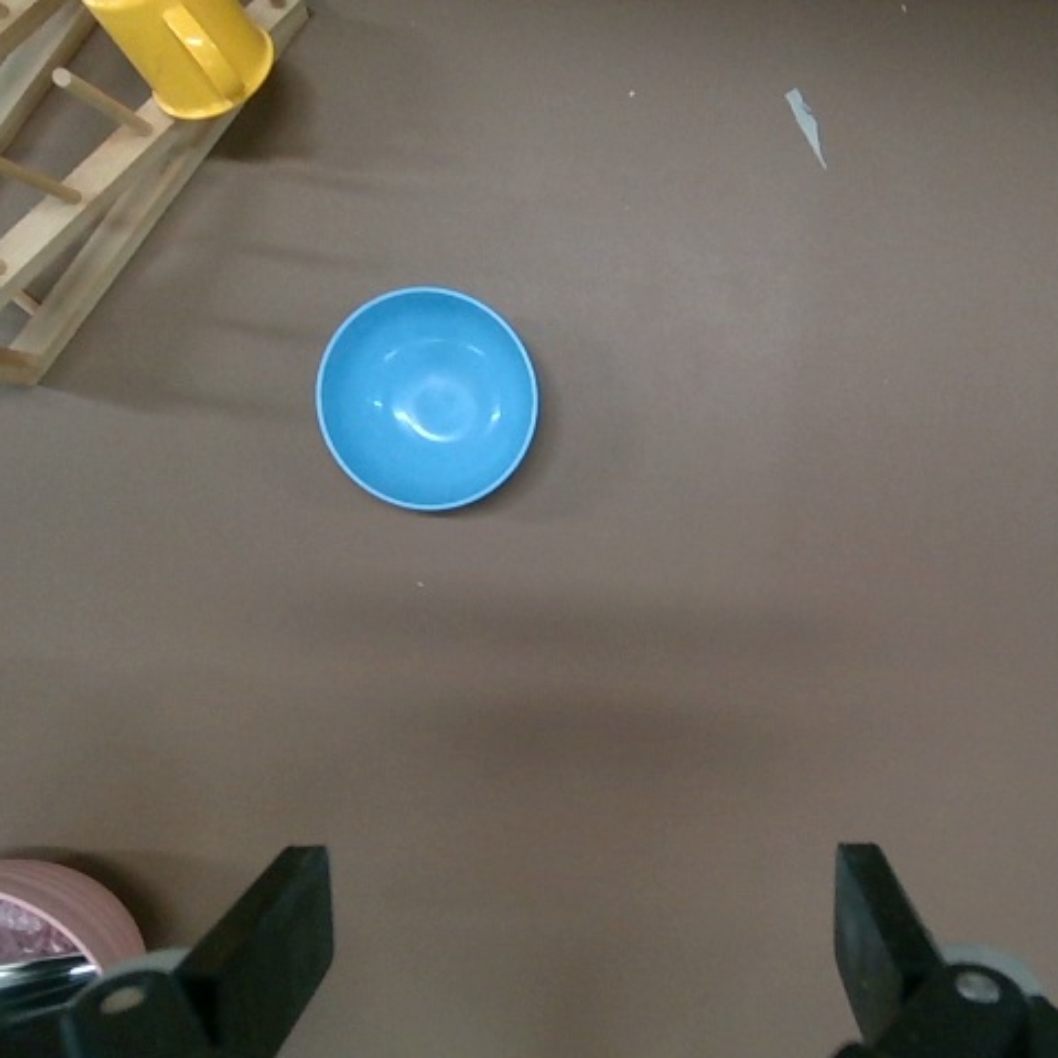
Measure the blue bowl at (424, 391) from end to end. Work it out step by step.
Real span ≈ 13.4 cm
Endpoints: (348, 319), (505, 477)
Span in the image = √((505 − 348)² + (477 − 319)²) = 223 px
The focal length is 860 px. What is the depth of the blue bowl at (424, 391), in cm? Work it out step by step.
Depth = focal length × real span / span in the image = 860 × 13.4 / 223 = 51.7 cm
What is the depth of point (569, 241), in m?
0.56
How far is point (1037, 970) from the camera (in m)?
0.63
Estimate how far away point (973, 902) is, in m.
0.62
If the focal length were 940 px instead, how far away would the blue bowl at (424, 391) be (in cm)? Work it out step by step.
Depth = focal length × real span / span in the image = 940 × 13.4 / 223 = 56.5 cm
